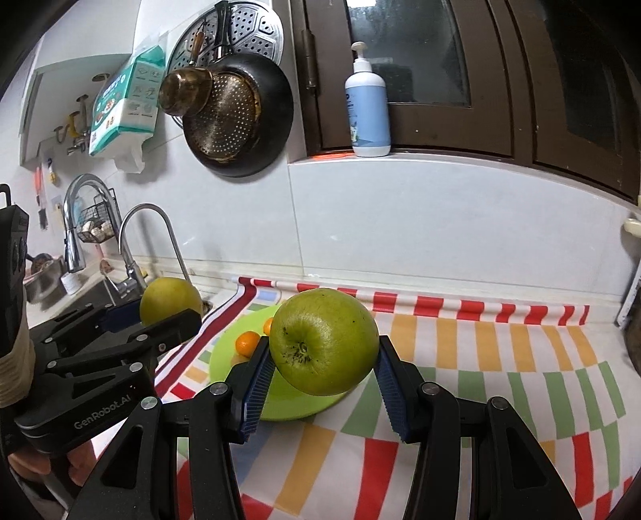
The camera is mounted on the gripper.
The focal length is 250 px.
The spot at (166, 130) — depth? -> about 39.0 cm
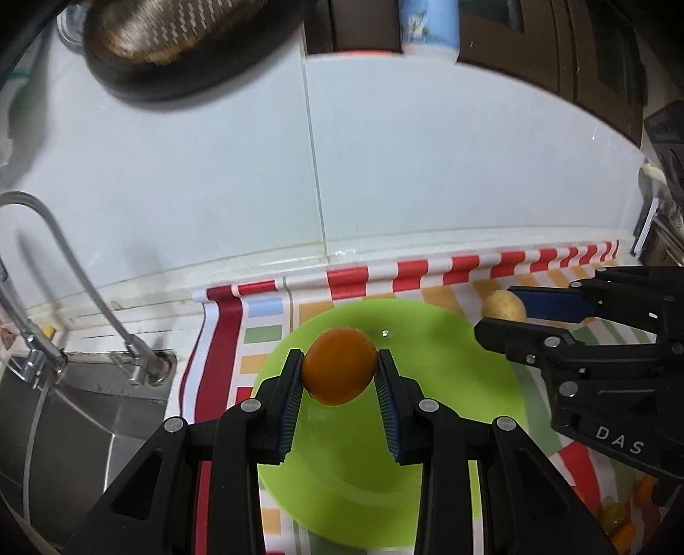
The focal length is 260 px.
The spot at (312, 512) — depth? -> about 12.5 cm
